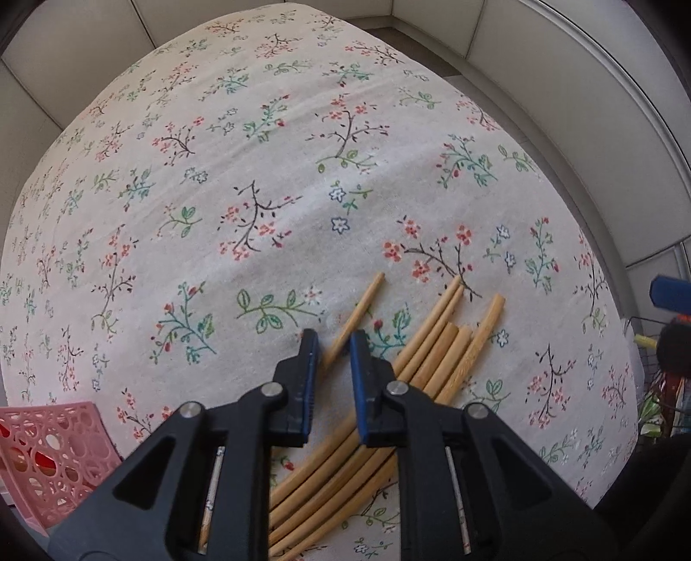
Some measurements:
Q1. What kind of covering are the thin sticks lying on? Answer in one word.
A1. Tablecloth

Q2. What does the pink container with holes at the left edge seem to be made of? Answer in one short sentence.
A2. It seems to be made of plastic.

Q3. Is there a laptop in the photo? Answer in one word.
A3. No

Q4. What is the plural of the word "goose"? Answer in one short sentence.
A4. The plural of "goose" is "geese".

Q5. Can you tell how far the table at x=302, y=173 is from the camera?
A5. 15.4 cm.

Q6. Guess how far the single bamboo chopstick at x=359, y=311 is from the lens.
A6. 12.8 cm.

